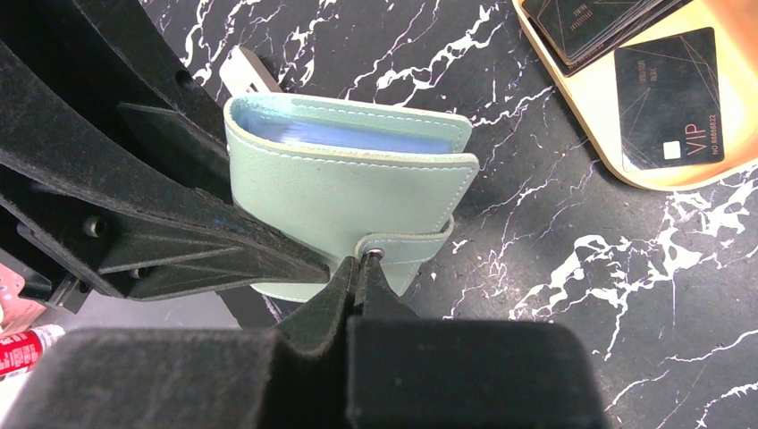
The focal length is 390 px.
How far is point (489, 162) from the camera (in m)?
0.310
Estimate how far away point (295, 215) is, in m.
0.127
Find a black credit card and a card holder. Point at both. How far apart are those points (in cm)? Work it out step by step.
Black credit card: pixel (667, 71), depth ≈ 25.1 cm
Card holder: pixel (354, 198), depth ≈ 11.9 cm
Difference across the image ≈ 21.5 cm
Depth difference = 25.1 − 11.9 = 13.2 cm
Straight-line distance = √(difference across the image² + depth difference²) = √(21.5² + 13.2²) = 25.2 cm
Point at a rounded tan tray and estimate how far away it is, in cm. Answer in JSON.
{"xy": [601, 115], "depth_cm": 26.8}
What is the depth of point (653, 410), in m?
0.268
